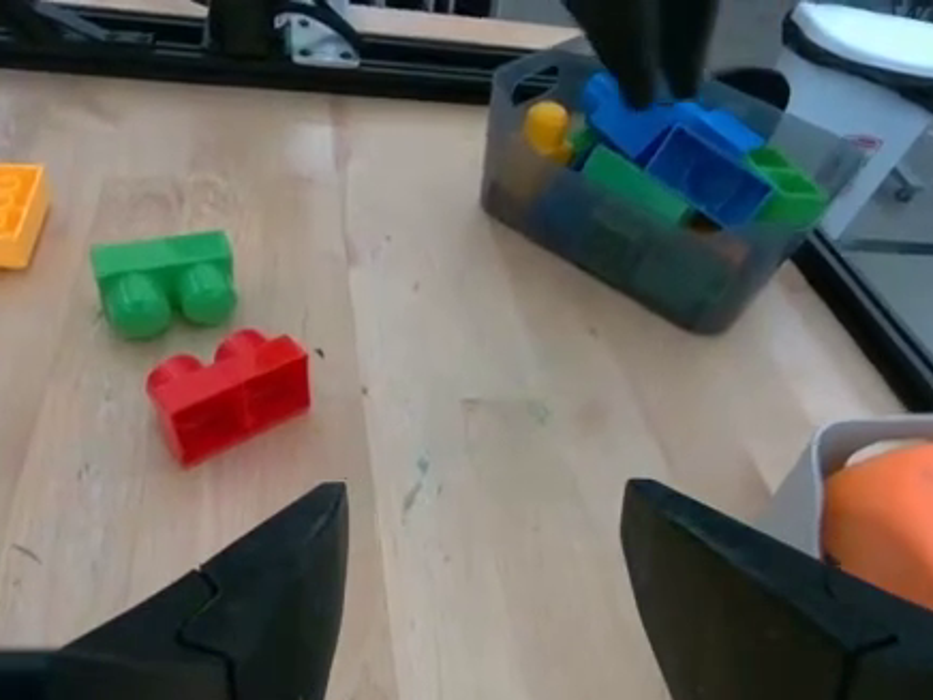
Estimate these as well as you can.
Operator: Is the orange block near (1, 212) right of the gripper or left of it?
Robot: left
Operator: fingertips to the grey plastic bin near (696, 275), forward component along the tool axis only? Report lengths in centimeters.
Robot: ~27.9 centimeters
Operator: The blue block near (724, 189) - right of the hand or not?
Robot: yes
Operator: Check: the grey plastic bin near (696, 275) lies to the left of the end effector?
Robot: no
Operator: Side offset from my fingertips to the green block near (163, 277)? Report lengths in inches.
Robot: left 5.1 inches
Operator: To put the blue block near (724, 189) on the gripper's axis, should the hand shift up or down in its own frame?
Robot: up
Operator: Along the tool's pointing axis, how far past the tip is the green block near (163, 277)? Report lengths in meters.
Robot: ~0.225 meters
